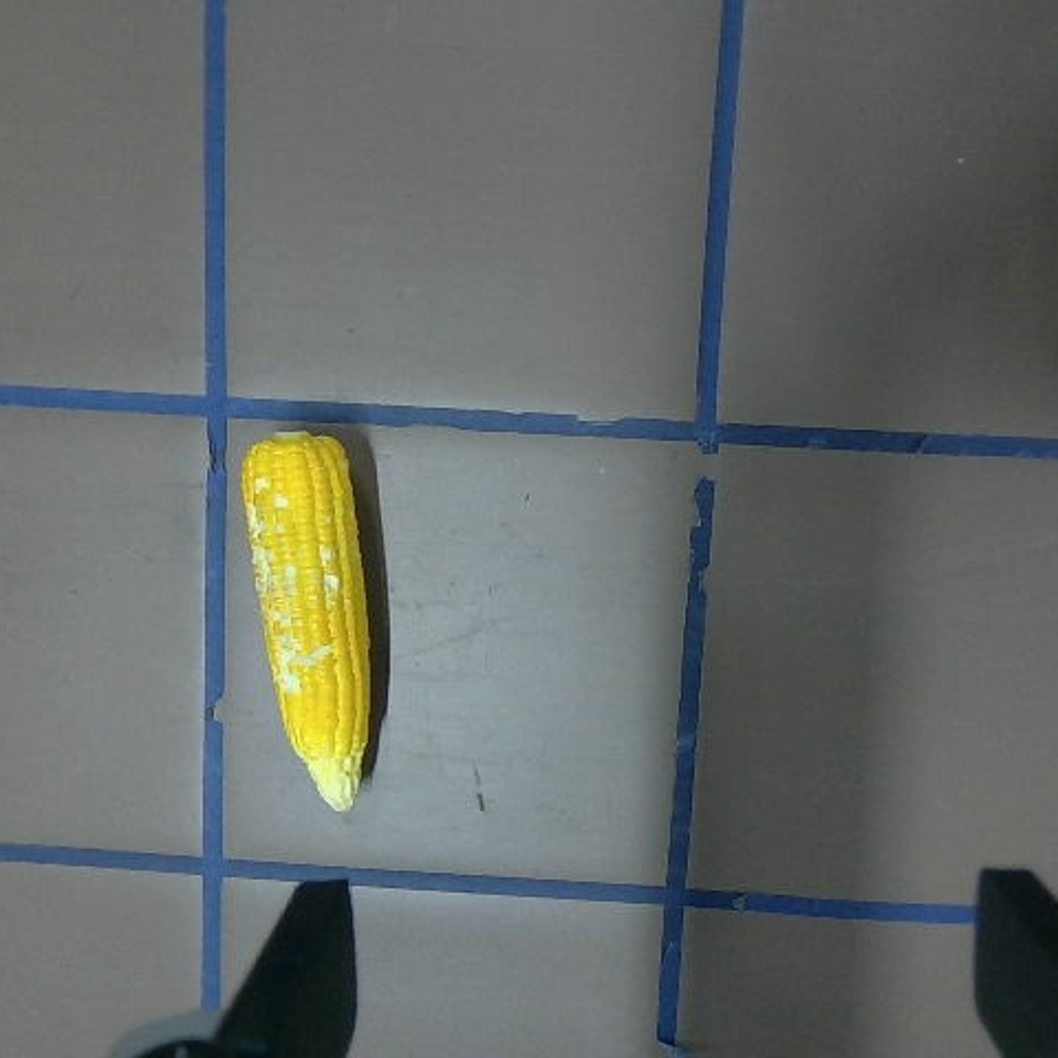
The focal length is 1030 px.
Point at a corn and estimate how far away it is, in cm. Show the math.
Location: (298, 501)
Edges: (289, 433), (341, 809)
Span in the image = sqrt((341 - 289)^2 + (809 - 433)^2) = 380 px
True span: about 18.0 cm
Distance from the camera = focal length * true span / span in the image = 1030 * 18.0 / 380 = 48.8 cm
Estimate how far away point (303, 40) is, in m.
0.463
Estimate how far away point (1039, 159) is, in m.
0.464
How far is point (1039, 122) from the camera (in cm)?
46.1
